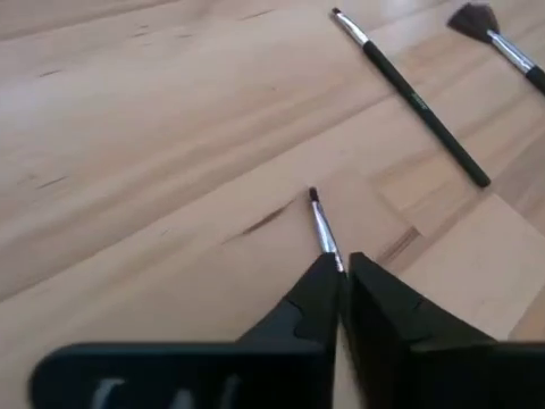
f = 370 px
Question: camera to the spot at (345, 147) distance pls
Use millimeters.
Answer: It's about 168 mm away.

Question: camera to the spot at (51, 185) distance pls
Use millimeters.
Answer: It's about 139 mm away.

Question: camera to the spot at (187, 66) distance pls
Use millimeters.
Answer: It's about 182 mm away.

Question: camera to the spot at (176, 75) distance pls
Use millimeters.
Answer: It's about 177 mm away.

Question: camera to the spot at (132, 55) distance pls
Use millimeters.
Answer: It's about 180 mm away.

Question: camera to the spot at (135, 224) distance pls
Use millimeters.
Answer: It's about 135 mm away.

